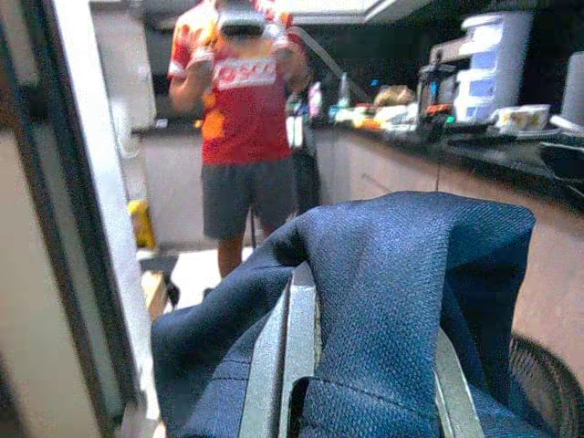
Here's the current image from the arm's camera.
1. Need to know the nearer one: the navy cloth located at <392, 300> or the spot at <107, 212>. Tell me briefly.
Should be the navy cloth located at <392, 300>.
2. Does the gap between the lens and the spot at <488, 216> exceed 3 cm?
Yes.
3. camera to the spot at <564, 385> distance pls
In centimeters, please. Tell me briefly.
Approximately 54.2 cm.
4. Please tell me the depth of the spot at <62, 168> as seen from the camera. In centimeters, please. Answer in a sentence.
That's 82.7 cm.
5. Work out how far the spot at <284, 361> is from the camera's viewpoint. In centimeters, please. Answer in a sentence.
Its depth is about 7.1 cm.
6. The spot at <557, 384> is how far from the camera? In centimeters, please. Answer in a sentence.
It's 54.6 cm away.
